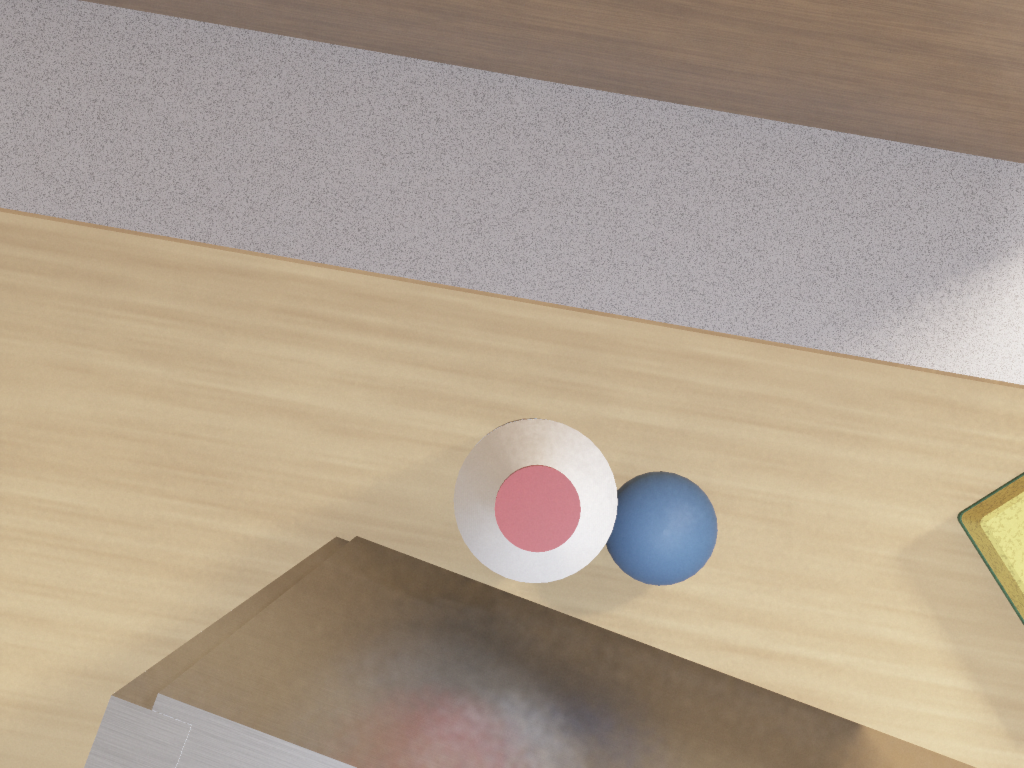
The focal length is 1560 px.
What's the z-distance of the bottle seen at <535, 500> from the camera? roughly 21.3 inches
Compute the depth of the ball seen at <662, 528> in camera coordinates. roughly 25.7 inches
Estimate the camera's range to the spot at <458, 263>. roughly 58.6 inches
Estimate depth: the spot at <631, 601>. roughly 27.6 inches
